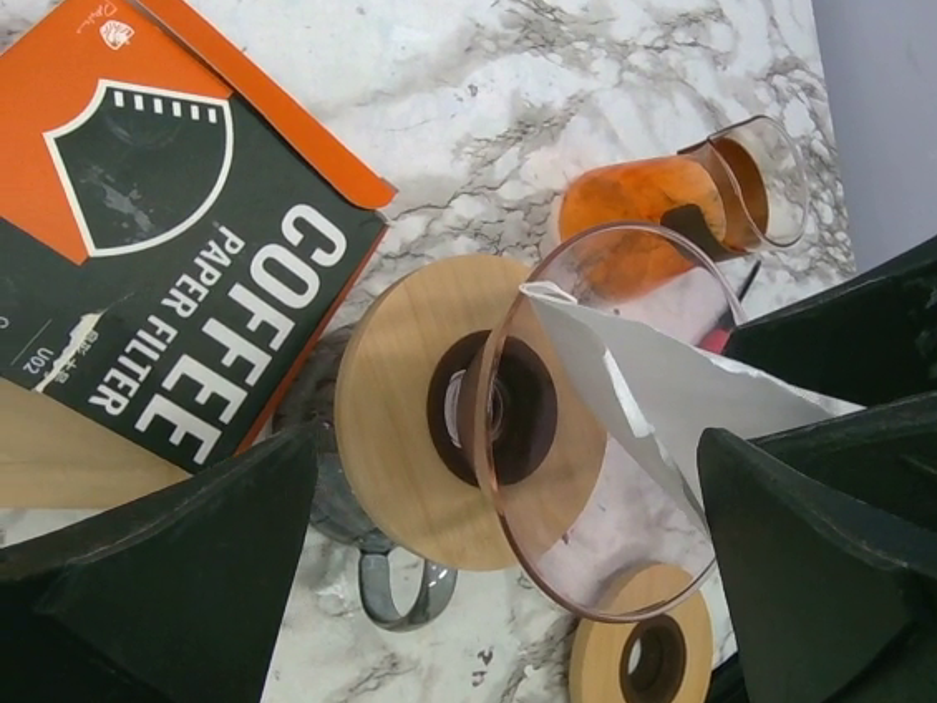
How far forward must the end effector still travel before its fingertips come level with the filter box at pixel (183, 236) (metres)?
0.103 meters in the pointing direction.
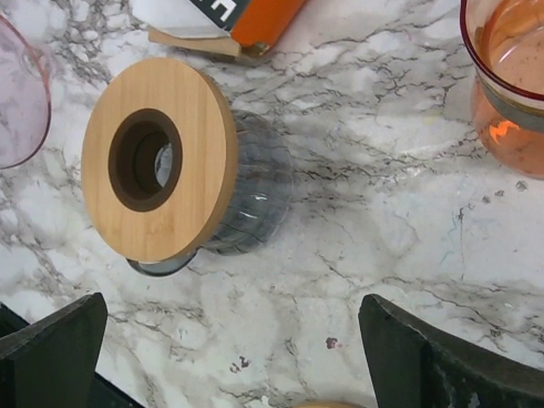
How far forward must the end effector still travel before its fingertips come level with the wood-collared carafe at pixel (162, 162) (metres)?
0.140 meters in the pointing direction.
